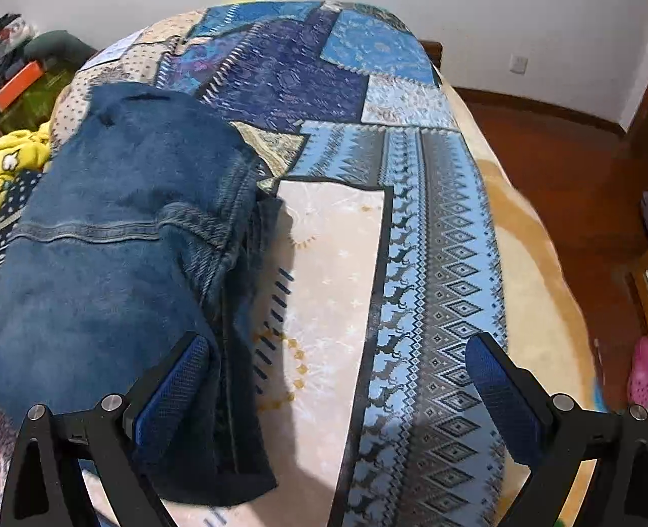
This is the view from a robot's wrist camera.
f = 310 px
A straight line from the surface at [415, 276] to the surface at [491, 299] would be 2.1 inches long.
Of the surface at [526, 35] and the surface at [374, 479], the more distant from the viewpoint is the surface at [526, 35].
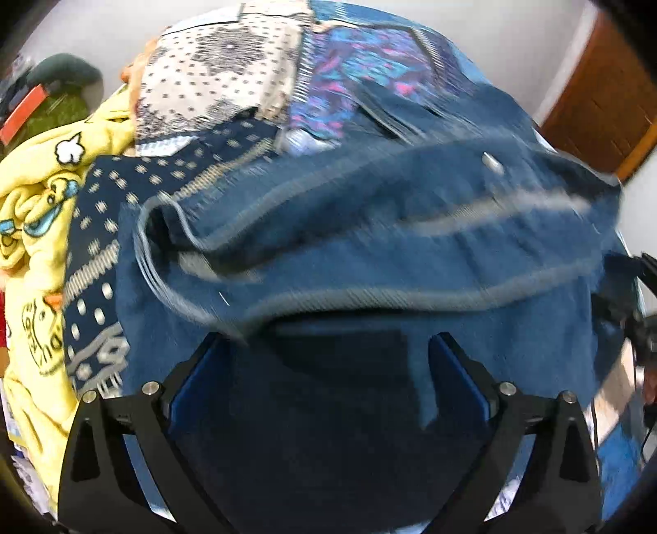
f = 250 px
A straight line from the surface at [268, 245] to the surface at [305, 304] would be 1.3 inches long.
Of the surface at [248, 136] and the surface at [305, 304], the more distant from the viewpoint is the surface at [248, 136].
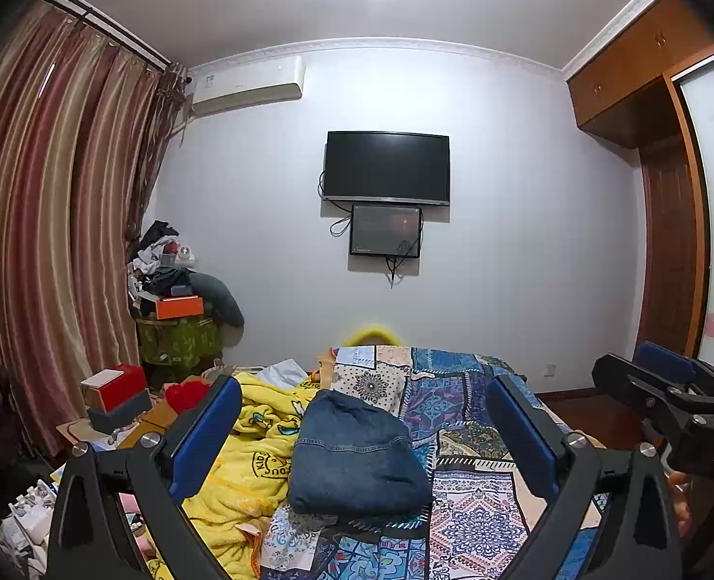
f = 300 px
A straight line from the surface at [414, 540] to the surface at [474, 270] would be 61.7 inches long.
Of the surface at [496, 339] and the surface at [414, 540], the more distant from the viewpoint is the surface at [496, 339].
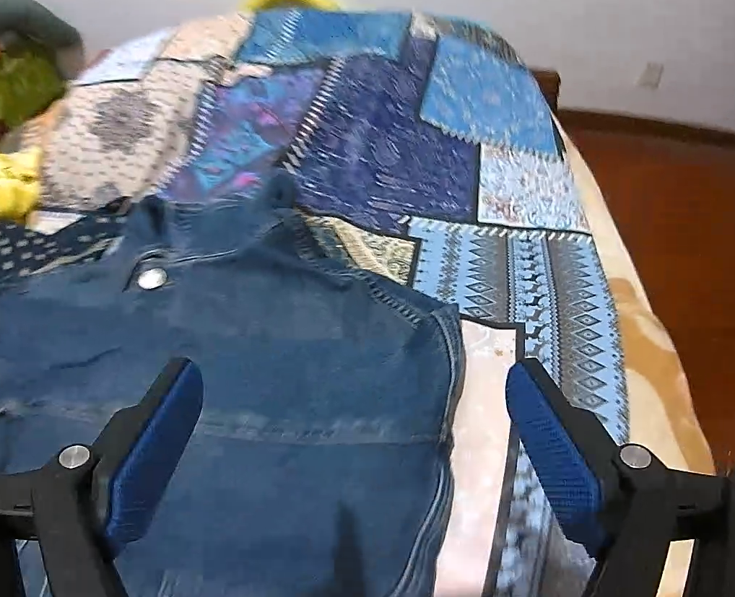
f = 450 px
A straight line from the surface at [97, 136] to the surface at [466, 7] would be 45.4 inches long.
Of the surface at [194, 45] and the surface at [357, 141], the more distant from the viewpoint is the surface at [194, 45].
